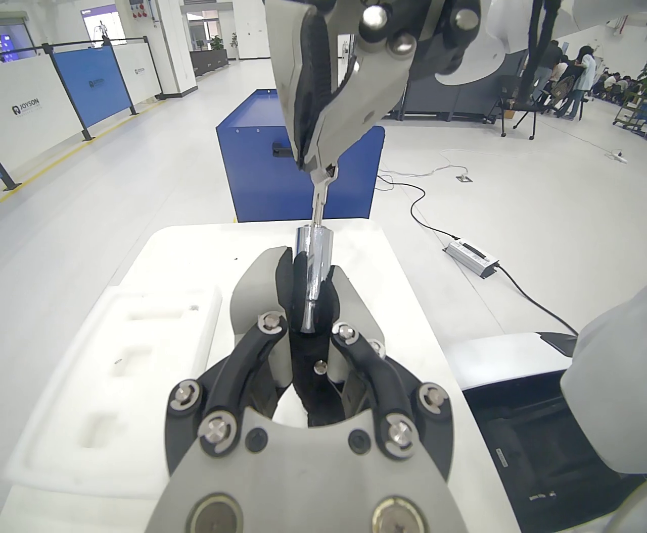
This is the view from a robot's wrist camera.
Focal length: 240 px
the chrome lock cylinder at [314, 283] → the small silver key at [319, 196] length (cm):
4.4
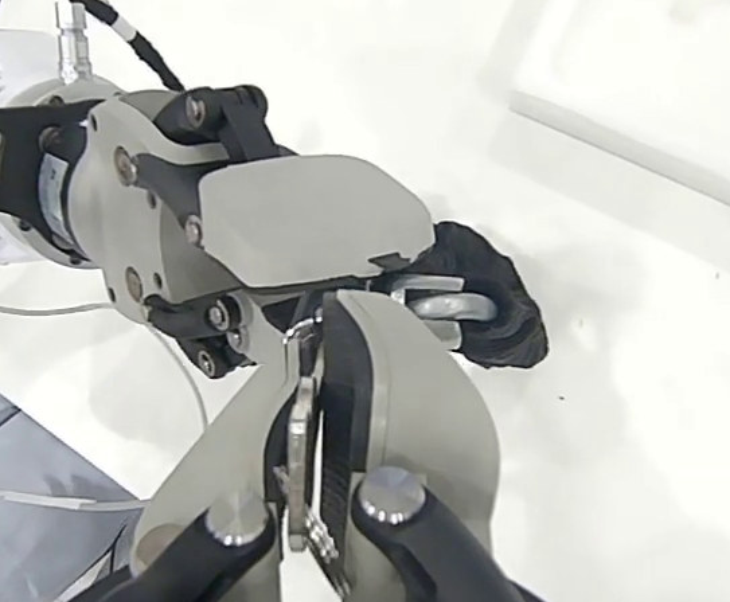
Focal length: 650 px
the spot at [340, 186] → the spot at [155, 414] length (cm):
37.8
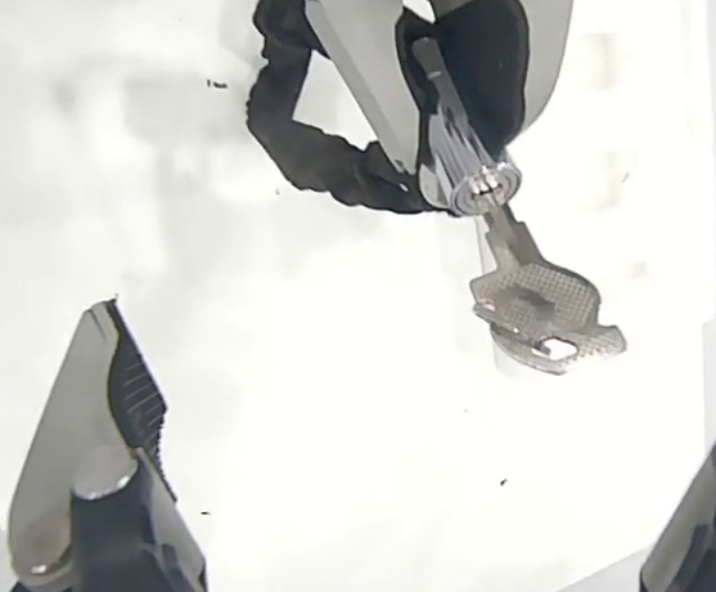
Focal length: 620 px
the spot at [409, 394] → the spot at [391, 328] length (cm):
6.0
